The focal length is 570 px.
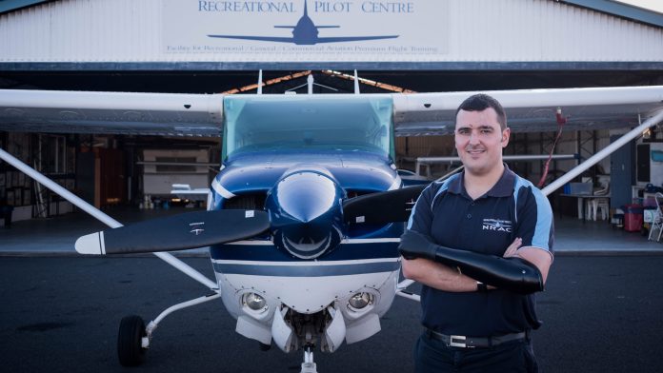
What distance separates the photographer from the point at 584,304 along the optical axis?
20.5 feet

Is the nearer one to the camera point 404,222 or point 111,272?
point 404,222

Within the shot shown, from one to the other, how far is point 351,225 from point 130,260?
7691 millimetres

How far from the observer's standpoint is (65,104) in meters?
4.62

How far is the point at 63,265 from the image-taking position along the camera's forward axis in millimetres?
9094

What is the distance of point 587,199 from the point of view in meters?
16.1

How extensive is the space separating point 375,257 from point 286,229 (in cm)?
61

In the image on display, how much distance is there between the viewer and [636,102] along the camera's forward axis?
4430 millimetres

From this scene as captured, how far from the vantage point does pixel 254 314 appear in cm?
298

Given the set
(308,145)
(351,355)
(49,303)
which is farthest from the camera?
(49,303)

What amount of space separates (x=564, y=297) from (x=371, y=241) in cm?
453

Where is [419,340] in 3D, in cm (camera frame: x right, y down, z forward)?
(33, 58, 215)

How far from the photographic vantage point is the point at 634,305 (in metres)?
6.15

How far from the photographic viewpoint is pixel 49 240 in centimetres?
1135

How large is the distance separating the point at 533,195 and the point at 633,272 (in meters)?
7.21

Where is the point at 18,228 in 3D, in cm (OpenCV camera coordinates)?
(-744, 101, 1353)

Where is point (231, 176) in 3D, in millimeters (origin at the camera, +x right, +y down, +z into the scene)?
(-536, -54, 3062)

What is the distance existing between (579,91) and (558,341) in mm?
2107

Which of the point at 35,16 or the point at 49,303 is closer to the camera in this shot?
the point at 49,303

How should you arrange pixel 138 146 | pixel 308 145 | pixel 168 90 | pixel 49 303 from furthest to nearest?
pixel 138 146
pixel 168 90
pixel 49 303
pixel 308 145

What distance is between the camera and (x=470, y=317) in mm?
1933

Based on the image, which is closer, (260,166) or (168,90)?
(260,166)

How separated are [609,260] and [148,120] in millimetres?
7617
